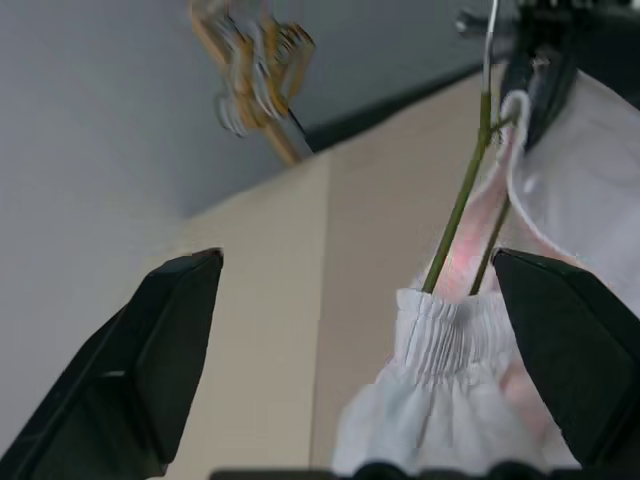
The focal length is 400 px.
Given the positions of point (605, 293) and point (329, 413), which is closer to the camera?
point (605, 293)

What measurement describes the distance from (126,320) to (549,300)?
0.083 m

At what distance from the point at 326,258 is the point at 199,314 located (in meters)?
0.429

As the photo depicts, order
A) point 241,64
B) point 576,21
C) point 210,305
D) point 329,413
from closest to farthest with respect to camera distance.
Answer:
point 210,305 → point 576,21 → point 329,413 → point 241,64

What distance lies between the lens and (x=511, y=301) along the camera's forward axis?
0.099m

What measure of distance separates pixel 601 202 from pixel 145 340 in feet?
0.981

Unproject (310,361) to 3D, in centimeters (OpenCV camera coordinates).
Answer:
(-0.8, 12.1, 39.9)

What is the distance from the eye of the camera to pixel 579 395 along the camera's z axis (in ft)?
0.241

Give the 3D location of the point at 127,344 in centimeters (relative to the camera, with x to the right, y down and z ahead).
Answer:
(-3.1, 1.6, 6.3)

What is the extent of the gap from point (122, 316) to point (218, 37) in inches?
28.36

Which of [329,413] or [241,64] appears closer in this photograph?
[329,413]

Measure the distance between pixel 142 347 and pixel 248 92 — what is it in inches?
24.79

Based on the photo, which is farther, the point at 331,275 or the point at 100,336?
the point at 331,275

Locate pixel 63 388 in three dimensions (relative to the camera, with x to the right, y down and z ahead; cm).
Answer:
(-3.9, 2.2, 5.9)

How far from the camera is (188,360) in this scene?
77 millimetres

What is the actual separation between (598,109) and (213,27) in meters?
0.609

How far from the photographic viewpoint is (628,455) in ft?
0.208

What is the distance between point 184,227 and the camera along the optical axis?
0.849 m

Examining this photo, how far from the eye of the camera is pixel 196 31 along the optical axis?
2.171 feet

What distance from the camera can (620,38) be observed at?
24.4 centimetres

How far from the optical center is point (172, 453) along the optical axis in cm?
7.3

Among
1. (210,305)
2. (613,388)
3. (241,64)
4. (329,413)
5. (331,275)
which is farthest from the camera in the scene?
(241,64)

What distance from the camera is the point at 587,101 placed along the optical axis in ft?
0.832
